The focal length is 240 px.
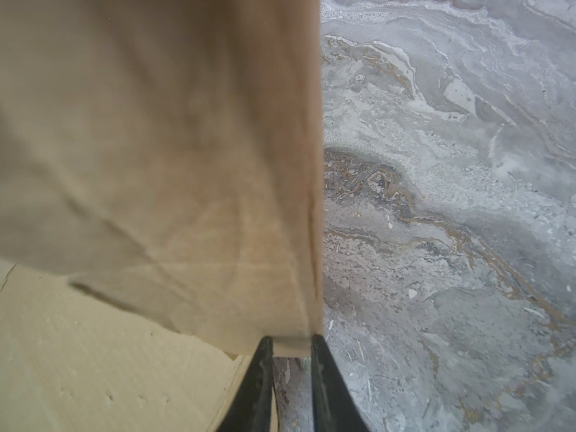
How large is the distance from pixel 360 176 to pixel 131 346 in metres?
0.214

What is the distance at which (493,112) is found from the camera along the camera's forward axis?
7.48 inches

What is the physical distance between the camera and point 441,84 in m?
0.210

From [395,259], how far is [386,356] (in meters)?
0.060

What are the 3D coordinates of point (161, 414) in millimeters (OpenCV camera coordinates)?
(-84, 124, 165)

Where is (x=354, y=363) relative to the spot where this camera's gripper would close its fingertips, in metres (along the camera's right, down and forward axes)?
(0.044, 0.042, 0.065)

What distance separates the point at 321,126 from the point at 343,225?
0.091 meters

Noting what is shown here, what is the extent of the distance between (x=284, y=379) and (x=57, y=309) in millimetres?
196

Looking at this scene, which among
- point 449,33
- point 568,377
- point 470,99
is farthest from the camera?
point 449,33

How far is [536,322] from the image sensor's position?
0.143m

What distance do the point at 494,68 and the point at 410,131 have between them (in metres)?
0.088

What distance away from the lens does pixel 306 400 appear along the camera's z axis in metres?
0.160

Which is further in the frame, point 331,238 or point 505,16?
point 505,16

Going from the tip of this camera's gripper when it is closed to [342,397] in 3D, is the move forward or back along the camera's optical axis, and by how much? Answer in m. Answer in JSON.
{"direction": "back", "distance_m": 0.030}

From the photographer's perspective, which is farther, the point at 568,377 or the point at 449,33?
the point at 449,33

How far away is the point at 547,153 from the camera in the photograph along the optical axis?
0.559 ft

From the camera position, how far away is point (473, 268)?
16.0 centimetres

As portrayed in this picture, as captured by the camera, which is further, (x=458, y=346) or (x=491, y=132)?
(x=491, y=132)

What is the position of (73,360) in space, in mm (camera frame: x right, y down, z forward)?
(-164, 104, 190)

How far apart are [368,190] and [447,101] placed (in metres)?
0.102

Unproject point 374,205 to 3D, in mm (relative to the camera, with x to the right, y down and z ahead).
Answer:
(68, -8, 191)

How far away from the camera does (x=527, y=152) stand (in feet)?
0.572

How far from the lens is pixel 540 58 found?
0.637 feet

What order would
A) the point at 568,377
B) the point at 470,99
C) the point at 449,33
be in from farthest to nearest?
1. the point at 449,33
2. the point at 470,99
3. the point at 568,377

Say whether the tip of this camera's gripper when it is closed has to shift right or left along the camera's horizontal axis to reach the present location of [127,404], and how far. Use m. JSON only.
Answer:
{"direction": "left", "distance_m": 0.110}

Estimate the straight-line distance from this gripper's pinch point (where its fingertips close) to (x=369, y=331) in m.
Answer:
0.091

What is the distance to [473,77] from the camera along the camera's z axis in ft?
0.671
